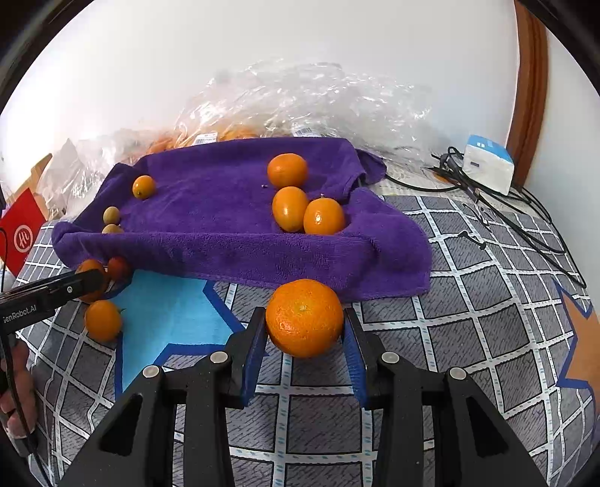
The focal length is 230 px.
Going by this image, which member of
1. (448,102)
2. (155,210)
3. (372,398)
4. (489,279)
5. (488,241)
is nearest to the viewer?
(372,398)

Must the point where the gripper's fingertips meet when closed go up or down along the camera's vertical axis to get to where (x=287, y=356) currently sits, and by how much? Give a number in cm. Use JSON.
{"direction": "down", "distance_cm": 2.1}

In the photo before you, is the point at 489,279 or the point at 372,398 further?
the point at 489,279

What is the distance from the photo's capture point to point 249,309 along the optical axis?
0.14m

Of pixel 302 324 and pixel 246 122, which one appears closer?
pixel 302 324

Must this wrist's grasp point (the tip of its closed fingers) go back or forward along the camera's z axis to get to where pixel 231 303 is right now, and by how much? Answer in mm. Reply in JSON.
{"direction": "forward", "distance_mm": 19}

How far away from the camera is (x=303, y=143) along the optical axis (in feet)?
0.91

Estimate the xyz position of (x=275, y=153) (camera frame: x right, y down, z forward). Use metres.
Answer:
(-0.039, -0.135, 0.283)

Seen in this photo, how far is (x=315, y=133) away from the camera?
0.977 feet

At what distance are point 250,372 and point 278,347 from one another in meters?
0.03

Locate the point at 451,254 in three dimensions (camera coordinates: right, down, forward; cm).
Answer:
(12.3, -0.1, 16.7)

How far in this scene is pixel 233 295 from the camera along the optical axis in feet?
0.50

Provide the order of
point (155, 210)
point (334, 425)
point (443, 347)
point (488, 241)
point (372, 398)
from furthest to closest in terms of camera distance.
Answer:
point (155, 210) > point (488, 241) > point (443, 347) > point (334, 425) > point (372, 398)

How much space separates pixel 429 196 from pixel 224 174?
257 mm

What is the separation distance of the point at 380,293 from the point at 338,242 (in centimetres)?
4.6

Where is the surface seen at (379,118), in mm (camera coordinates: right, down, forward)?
(120, -218, 311)

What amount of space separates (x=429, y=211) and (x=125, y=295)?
0.29 m

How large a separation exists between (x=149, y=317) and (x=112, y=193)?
22.0cm

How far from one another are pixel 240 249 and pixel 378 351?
100 millimetres

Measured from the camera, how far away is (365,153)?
0.27 meters

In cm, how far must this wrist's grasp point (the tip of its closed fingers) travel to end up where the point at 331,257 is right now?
3.8

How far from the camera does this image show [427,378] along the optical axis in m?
0.07

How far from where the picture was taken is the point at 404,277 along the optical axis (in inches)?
5.72

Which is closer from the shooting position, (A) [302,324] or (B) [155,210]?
(A) [302,324]

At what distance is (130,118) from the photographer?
37.9cm

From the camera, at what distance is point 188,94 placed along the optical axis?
35.2cm

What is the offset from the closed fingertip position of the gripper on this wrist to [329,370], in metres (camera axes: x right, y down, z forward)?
(0.012, 0.027, -0.014)
